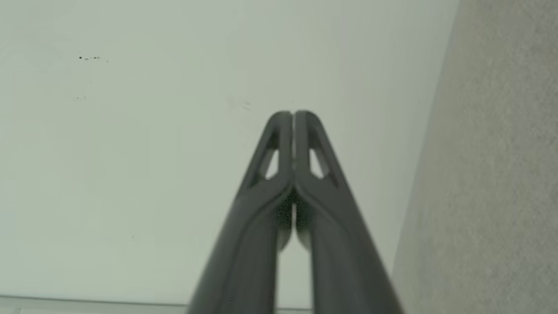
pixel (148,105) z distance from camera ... 0.654 m
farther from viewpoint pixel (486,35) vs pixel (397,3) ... pixel (397,3)
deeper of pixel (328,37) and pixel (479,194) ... pixel (328,37)
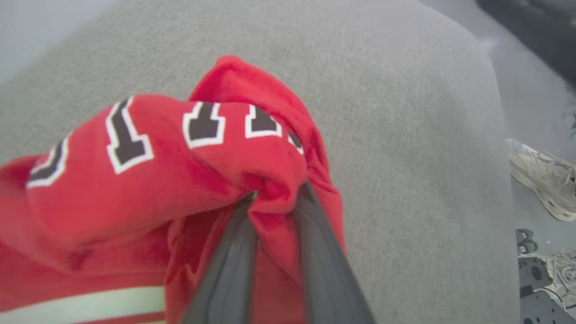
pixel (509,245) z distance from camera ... 0.188 m
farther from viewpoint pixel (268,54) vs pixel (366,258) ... pixel (268,54)
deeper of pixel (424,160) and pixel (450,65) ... pixel (450,65)
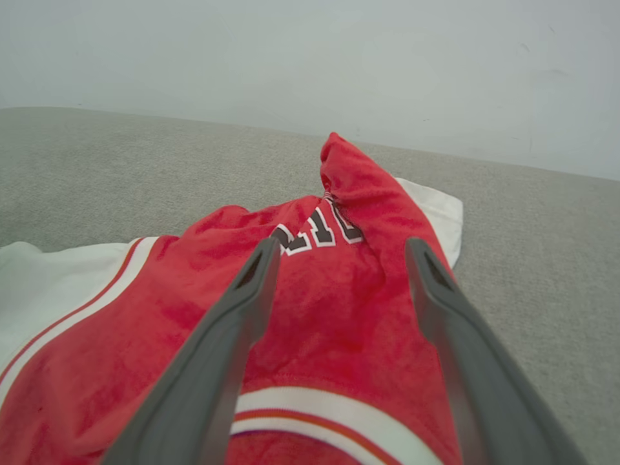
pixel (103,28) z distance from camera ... 0.592 m
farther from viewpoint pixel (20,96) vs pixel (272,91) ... pixel (20,96)
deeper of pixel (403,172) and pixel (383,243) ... pixel (403,172)
